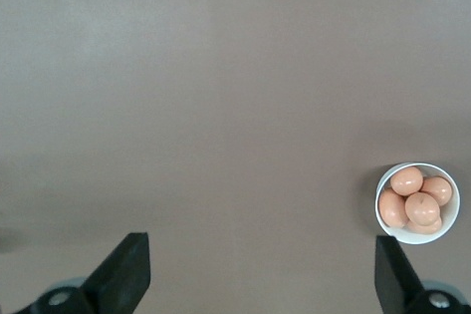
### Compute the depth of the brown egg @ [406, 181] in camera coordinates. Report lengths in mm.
Depth: 529 millimeters.

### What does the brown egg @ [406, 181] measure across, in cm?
The brown egg @ [406, 181]: about 4.5 centimeters.

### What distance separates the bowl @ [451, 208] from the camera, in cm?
The depth is 54.0 centimeters.

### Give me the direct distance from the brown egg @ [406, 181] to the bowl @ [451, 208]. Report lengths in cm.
About 7.9 centimeters apart.

